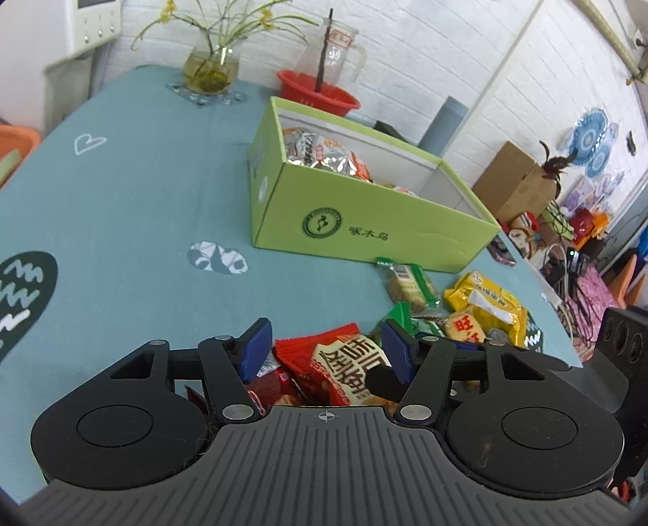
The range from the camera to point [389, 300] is 11.7 inches.
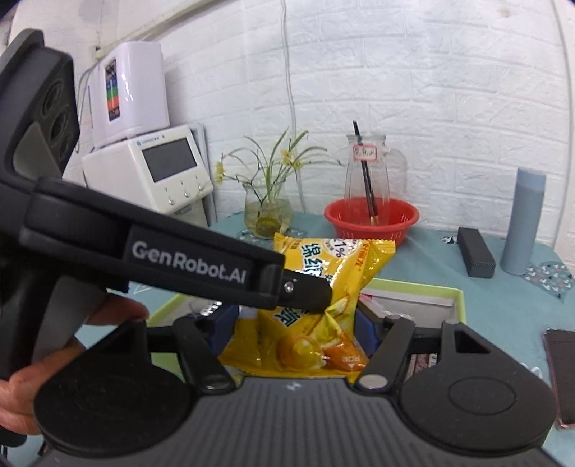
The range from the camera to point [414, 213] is 19.3 inches.
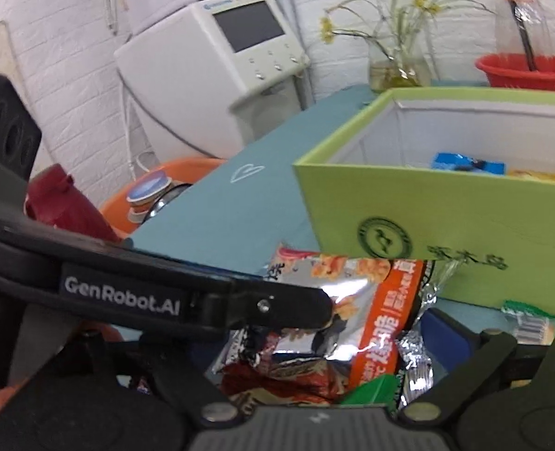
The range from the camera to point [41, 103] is 29.8 inches.
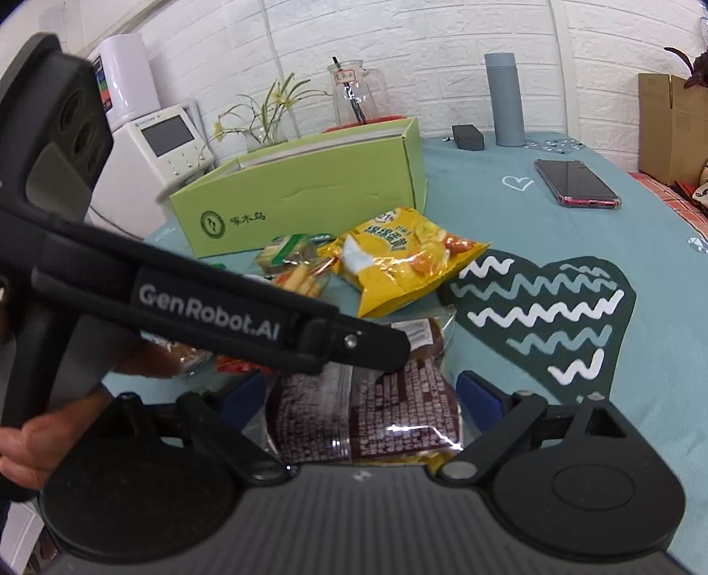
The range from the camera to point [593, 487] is 1.6 inches.
